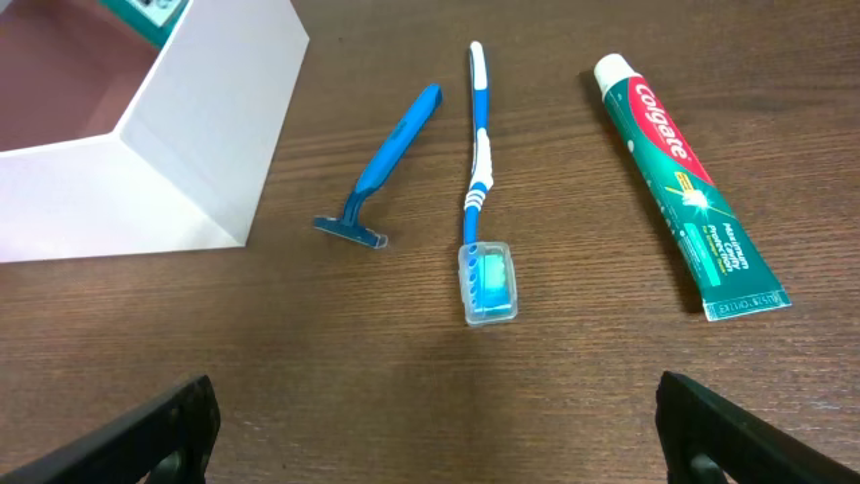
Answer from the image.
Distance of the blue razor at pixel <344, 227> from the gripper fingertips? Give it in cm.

The gap is 14.9 centimeters.

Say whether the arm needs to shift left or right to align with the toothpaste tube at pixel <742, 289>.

Should be right.

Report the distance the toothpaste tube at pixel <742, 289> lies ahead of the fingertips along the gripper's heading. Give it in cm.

About 7.4 centimeters, forward only.

